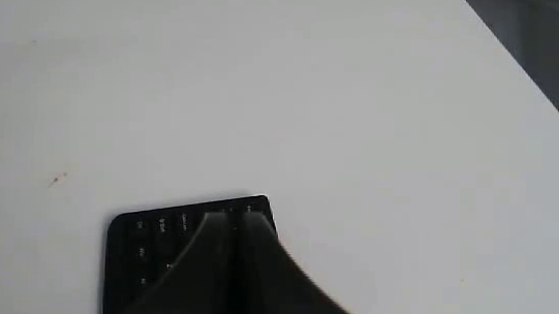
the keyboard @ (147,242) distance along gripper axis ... 26.6 cm.
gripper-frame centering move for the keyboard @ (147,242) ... Left: 6.6 cm, down: 16.0 cm.
